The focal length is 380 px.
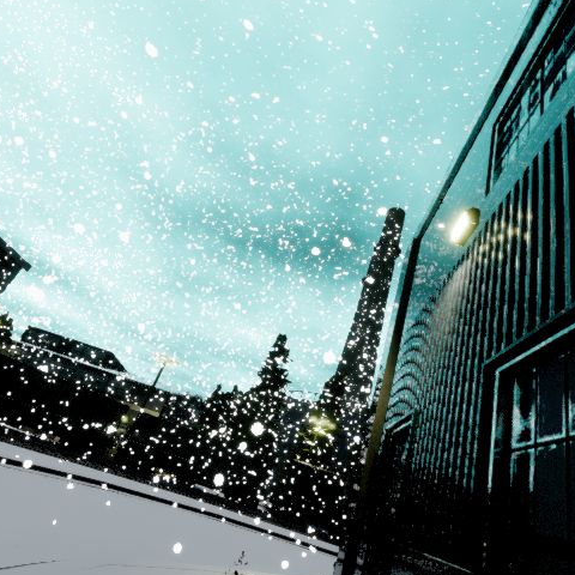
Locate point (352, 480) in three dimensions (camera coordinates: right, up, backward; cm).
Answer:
(532, -1558, -3021)

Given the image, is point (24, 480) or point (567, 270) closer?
point (567, 270)

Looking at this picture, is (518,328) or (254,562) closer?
(518,328)

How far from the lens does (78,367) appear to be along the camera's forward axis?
42.5m

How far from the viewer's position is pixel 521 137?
456cm

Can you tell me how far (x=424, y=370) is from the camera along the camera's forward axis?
17.0ft

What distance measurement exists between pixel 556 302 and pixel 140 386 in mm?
43932

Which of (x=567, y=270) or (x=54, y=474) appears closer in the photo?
(x=567, y=270)

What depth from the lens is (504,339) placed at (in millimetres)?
3066

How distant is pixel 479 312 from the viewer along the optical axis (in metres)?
3.81

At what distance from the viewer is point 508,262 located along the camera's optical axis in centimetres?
346

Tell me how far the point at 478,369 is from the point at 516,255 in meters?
1.08

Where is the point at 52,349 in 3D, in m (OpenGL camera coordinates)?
(-27.54, -7.35, -46.73)

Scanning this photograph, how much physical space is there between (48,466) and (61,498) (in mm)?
4942

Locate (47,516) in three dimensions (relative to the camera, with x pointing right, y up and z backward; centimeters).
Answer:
(-569, -548, -938)

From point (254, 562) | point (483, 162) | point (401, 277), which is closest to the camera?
point (483, 162)

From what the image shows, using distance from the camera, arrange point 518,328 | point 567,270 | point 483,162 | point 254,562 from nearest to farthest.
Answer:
point 567,270 < point 518,328 < point 483,162 < point 254,562

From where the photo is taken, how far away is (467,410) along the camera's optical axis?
133 inches

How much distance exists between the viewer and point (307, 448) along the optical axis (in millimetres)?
40473

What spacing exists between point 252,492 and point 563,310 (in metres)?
35.5

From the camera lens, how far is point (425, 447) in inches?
165

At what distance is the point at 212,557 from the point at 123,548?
3.22m

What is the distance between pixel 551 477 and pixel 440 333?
283 centimetres
